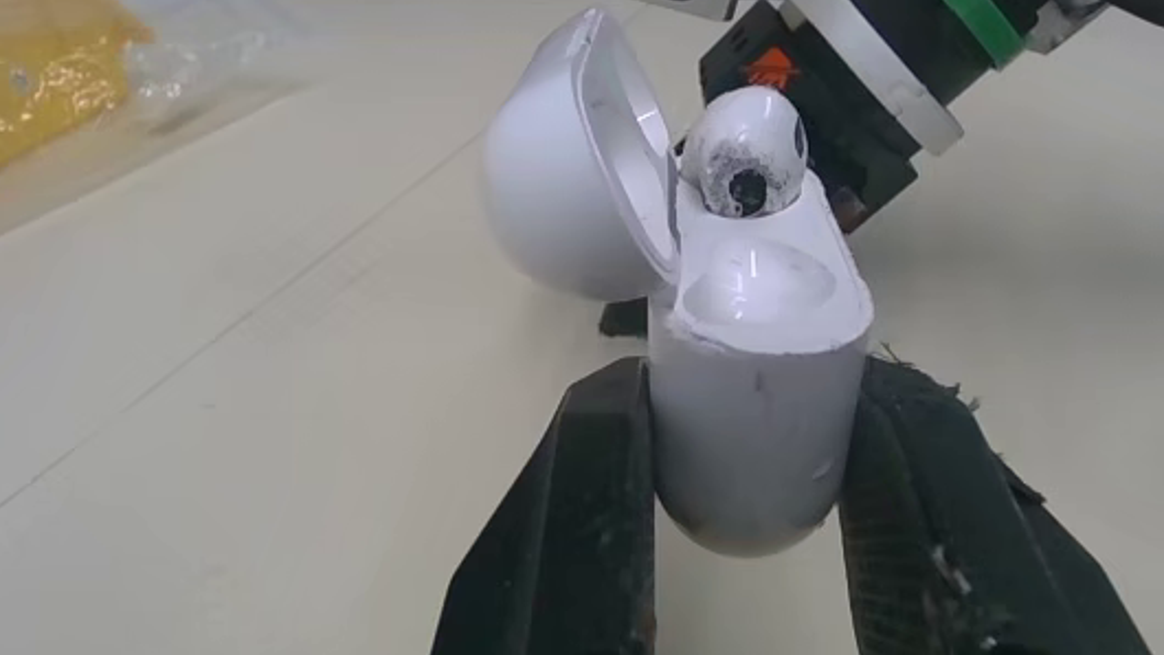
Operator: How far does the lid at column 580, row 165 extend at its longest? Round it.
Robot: 3 centimetres
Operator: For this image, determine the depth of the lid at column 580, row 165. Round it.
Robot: 8 centimetres
